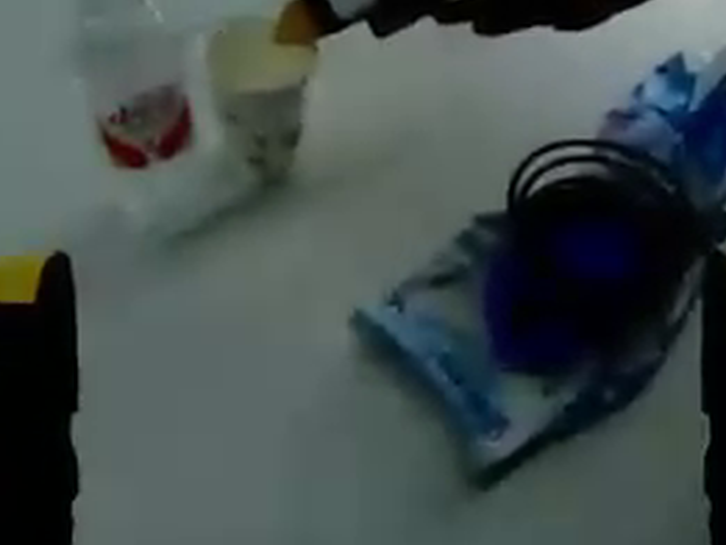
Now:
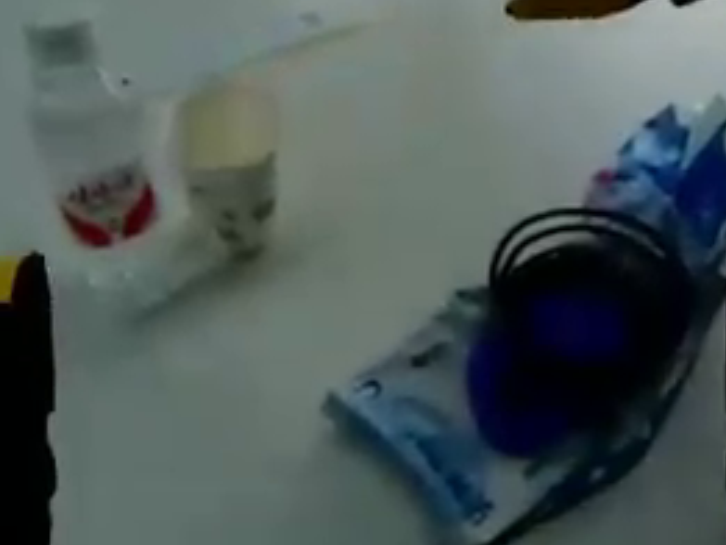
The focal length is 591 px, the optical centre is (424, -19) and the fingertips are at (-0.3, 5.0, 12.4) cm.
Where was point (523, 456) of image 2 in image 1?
[539, 375]
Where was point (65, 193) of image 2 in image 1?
[105, 114]
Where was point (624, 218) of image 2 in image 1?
[635, 152]
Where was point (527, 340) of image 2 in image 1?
[542, 264]
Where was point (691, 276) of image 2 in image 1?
[697, 212]
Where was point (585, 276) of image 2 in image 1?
[597, 205]
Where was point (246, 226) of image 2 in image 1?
[275, 154]
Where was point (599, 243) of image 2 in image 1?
[611, 174]
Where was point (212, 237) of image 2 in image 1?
[242, 165]
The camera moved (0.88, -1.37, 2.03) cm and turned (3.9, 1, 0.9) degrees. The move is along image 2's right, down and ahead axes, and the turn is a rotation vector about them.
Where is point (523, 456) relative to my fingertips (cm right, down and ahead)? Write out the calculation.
Match in image 1: (539, 375)
Lens distortion: too large to triangulate
Depth ~ 20.8 cm
Right of the camera ~ 4.7 cm
Down from the camera ~ 22.3 cm
Offset = (right, down, depth) - fingertips = (4.7, 22.3, 20.8) - (-0.3, 5.0, 12.4) = (5.0, 17.3, 8.4) cm
Between the fingers? no
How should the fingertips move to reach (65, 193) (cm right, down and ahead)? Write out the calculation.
Match in image 1: (105, 114)
Lens distortion: too large to triangulate
Depth ~ 22.4 cm
Right of the camera ~ -16.7 cm
Down from the camera ~ 9.8 cm
Offset = (right, down, depth) - fingertips = (-16.7, 9.8, 22.4) - (-0.3, 5.0, 12.4) = (-16.4, 4.8, 10.0) cm
Between the fingers? no
